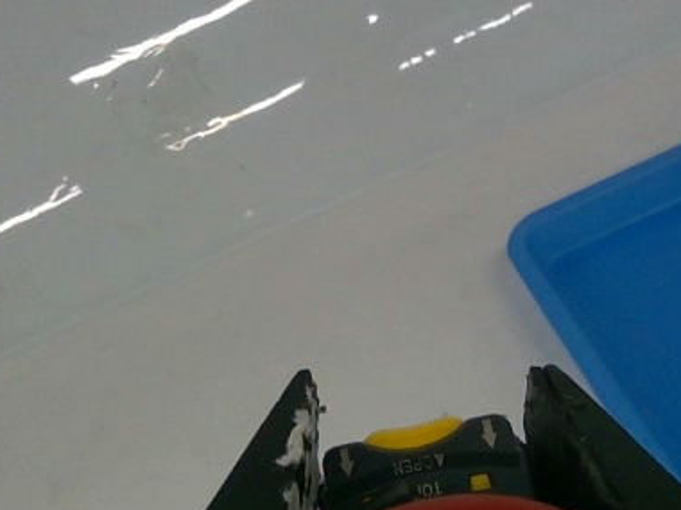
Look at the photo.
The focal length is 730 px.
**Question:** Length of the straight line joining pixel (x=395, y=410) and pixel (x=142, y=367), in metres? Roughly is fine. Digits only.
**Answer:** 0.25

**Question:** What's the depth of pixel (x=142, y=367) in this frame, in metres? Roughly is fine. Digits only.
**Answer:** 0.63

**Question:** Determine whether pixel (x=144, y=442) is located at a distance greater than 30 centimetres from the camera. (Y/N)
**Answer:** Y

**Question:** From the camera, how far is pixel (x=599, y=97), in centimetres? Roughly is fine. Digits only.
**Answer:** 64

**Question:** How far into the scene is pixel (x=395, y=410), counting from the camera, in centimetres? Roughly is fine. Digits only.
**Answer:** 48

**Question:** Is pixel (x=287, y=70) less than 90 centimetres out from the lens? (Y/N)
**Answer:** Y

